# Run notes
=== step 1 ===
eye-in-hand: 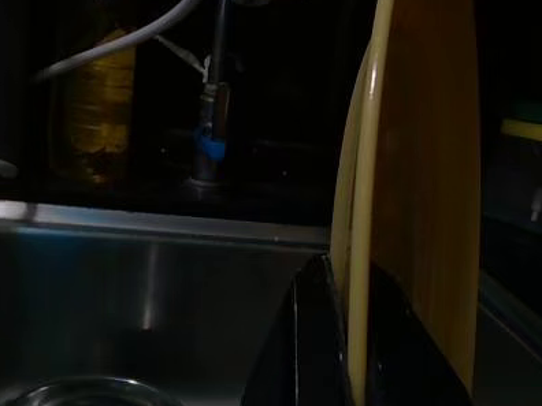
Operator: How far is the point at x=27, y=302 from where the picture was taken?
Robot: The depth is 53.6 cm.
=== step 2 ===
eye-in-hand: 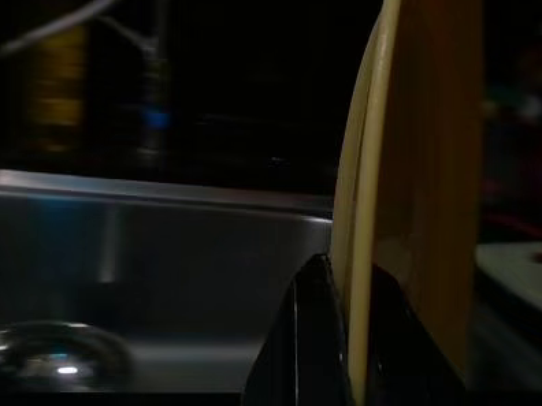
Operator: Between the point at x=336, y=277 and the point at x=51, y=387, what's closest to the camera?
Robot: The point at x=336, y=277 is nearer the lens.
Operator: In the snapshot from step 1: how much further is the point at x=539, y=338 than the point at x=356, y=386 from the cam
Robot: Just about 36.6 cm.
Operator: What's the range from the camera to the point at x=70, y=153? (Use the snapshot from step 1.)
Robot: Its depth is about 60.2 cm.
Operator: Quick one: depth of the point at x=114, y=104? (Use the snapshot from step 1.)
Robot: It's about 58.0 cm away.
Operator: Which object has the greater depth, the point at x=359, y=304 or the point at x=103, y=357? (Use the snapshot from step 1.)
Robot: The point at x=103, y=357 is the more distant one.
